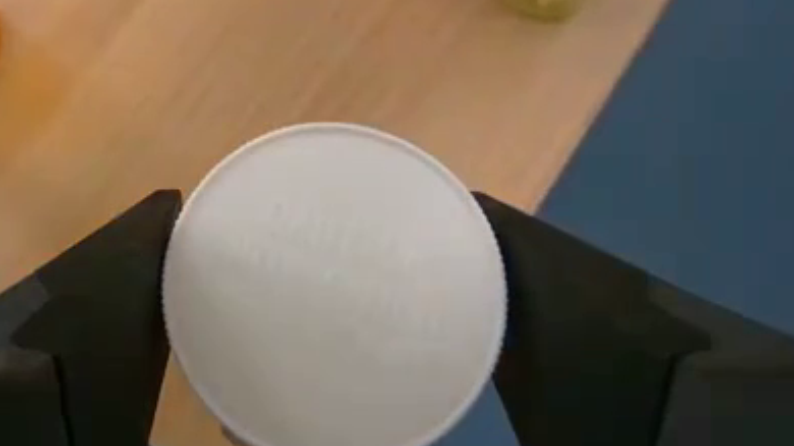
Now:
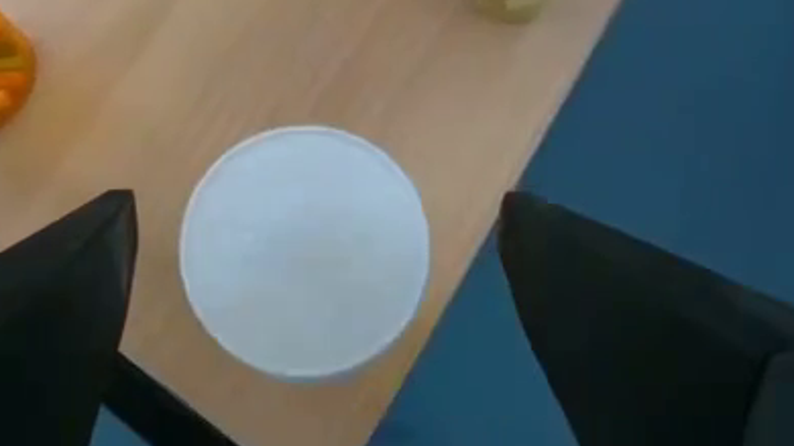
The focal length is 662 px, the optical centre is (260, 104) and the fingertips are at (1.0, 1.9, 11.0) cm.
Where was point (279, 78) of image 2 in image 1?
[274, 68]
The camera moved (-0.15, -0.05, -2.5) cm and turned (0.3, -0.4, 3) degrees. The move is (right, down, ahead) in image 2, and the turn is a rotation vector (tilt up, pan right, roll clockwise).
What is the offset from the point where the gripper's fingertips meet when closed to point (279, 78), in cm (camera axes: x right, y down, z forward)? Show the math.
Same point in image 1: (274, 68)
Lens distortion: small
With the camera's turn undone = (274, 68) rotated by (-0.3, 0.4, -3) degrees = (277, 71)
Parallax in y = 71 - 78 = -7 px, too small to triangulate
Depth by eye ≈ 20.0 cm
Right of the camera = (x - centre x) · depth / focal length = (279 - 260) · 20.0 / 662 = 0.6 cm
Down from the camera = (y - centre y) · depth / focal length = (78 - 104) · 20.0 / 662 = -0.8 cm
Offset = (right, down, depth) - fingertips = (0.6, -0.8, 20.0) - (1.0, 1.9, 11.0) = (-0.4, -2.7, 9.0) cm
Is that point where the fingertips would close? no
